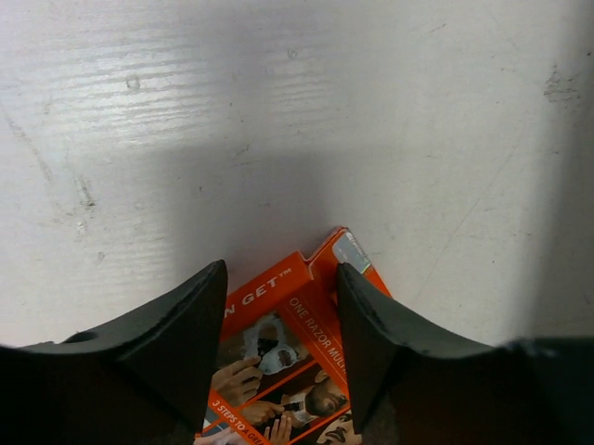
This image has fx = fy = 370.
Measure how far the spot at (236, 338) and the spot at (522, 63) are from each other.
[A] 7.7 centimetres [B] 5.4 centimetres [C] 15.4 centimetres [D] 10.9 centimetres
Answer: C
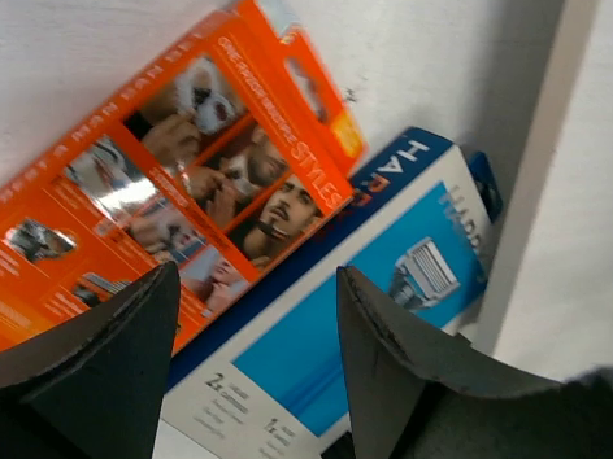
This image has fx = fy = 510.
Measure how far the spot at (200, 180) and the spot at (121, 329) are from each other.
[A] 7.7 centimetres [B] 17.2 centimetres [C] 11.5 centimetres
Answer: C
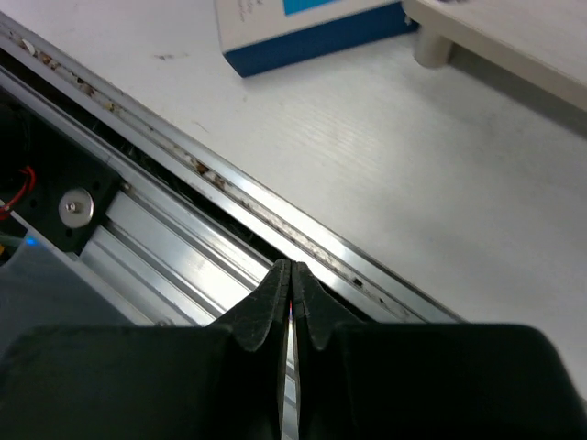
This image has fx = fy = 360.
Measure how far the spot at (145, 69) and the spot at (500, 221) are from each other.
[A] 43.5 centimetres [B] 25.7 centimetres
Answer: B
